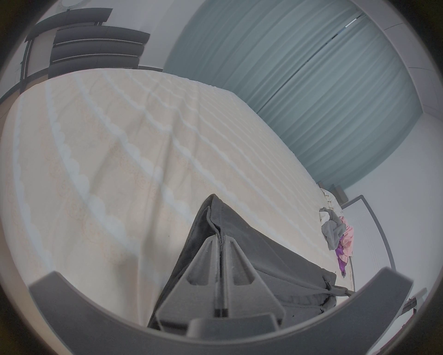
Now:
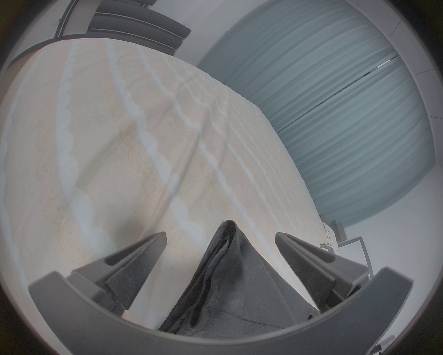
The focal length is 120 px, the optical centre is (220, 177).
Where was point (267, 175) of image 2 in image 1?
[245, 153]
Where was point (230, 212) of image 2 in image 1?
[210, 189]
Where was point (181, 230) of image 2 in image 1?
[169, 207]
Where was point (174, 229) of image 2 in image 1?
[163, 207]
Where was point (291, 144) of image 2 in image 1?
[275, 118]
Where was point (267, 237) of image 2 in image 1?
[252, 206]
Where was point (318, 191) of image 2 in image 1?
[310, 160]
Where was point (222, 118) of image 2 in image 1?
[192, 114]
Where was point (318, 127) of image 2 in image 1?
[296, 99]
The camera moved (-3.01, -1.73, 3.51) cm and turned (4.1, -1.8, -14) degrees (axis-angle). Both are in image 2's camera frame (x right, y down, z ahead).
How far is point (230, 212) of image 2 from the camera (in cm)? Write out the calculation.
In image 1: (210, 189)
Lens distortion: small
Corrected for the turn = (210, 189) rotated by (-4.1, 1.8, 14) degrees = (210, 195)
Disparity in x = 210 - 230 = -20 px
Pixels from centre = 210 - 220 = -10 px
Depth = (focal length × move right - pixels from centre × move ahead) / disparity = (120 × (-3.01) - (-10) × 3.51) / (-20) = (-361.2 - (-35.1)) / (-20) = -326.1 / (-20) = 16.3 cm
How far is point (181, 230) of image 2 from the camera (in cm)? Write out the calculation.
In image 1: (169, 207)
Lens distortion: too large to triangulate
Estimated depth ≈ 9.9 cm
